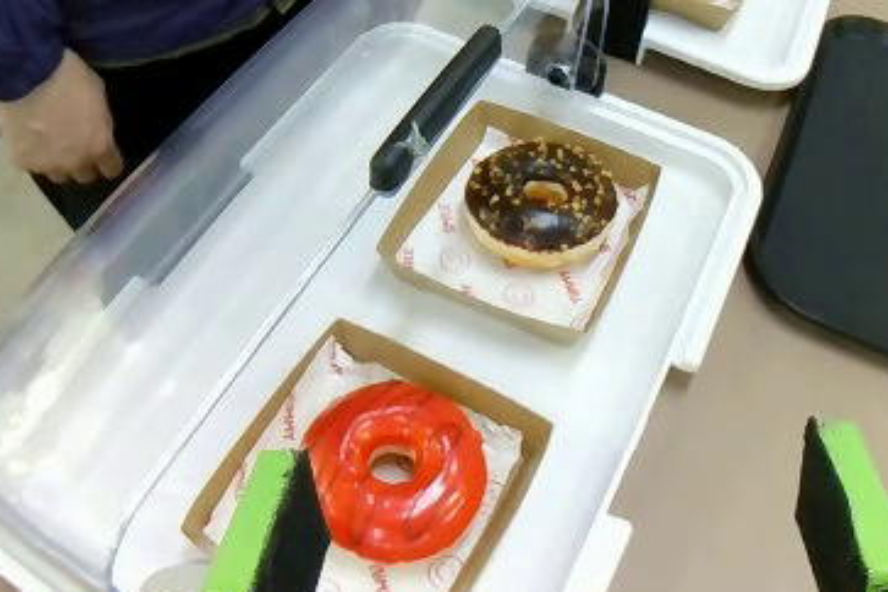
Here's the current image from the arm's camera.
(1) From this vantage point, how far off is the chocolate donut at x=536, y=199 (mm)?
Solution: 535 millimeters
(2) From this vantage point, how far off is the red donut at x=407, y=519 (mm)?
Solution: 387 millimeters
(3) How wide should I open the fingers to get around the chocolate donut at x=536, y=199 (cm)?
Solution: 9.2 centimeters
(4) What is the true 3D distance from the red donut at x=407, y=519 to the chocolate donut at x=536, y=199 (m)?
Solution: 0.218 meters
